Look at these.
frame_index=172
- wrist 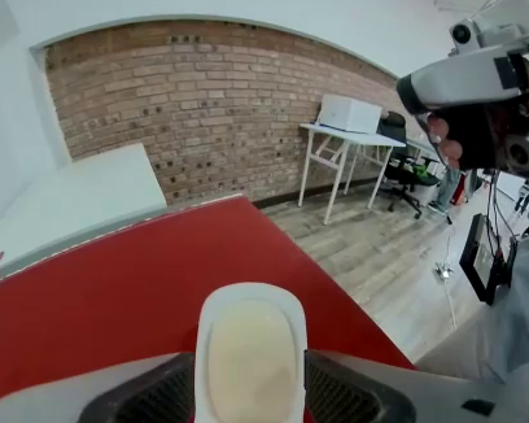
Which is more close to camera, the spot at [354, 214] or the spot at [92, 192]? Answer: the spot at [92, 192]
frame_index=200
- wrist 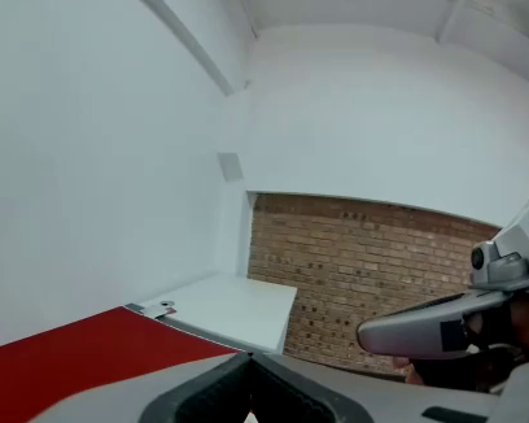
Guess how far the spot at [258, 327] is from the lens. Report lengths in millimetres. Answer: 669 mm
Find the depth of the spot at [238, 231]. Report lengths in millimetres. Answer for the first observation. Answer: 342 mm
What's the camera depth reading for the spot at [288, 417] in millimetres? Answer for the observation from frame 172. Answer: 85 mm
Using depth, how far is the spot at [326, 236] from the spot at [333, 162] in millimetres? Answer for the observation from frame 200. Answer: 571 mm
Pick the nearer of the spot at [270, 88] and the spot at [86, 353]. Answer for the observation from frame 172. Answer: the spot at [86, 353]
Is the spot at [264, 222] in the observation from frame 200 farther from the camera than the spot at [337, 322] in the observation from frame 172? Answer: yes
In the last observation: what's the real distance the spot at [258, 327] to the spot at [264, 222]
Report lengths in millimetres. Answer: 1092 mm
